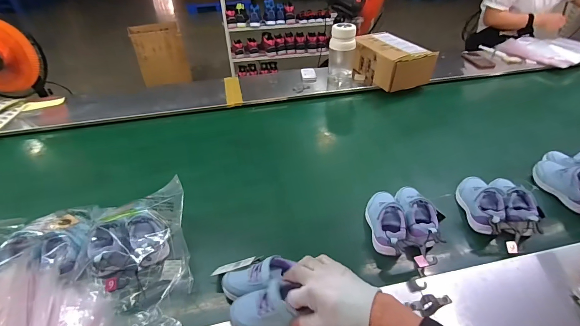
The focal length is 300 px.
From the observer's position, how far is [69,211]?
0.63 m

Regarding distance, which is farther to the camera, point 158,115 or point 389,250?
point 158,115

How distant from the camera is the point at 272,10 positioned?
2081 mm

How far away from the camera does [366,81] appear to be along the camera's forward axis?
1186 mm

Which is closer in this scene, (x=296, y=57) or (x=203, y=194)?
(x=203, y=194)

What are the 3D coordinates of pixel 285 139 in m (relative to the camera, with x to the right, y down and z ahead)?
(-0.015, -0.074, 0.944)

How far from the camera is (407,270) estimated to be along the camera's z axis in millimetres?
579

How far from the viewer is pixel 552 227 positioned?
2.317 ft

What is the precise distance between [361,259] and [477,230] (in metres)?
0.25

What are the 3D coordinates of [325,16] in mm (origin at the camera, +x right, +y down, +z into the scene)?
(255, -1050, 2120)

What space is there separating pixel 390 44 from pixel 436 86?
245 millimetres

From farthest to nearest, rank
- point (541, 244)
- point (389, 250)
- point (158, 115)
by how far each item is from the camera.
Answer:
point (158, 115), point (541, 244), point (389, 250)

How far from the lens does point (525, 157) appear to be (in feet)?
2.68

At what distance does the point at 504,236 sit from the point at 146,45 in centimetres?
248.0

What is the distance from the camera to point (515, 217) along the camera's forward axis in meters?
0.61

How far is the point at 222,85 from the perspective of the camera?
1.15 m

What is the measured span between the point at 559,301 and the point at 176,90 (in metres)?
1.19

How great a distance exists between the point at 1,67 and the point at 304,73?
45.85 inches

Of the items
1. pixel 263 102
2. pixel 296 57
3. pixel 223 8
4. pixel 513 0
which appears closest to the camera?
pixel 263 102

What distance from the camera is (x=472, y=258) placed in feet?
1.94

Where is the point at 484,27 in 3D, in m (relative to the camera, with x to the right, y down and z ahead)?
(1.020, -0.711, 1.560)

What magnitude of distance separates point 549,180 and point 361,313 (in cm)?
64.1

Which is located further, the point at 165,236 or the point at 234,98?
the point at 234,98
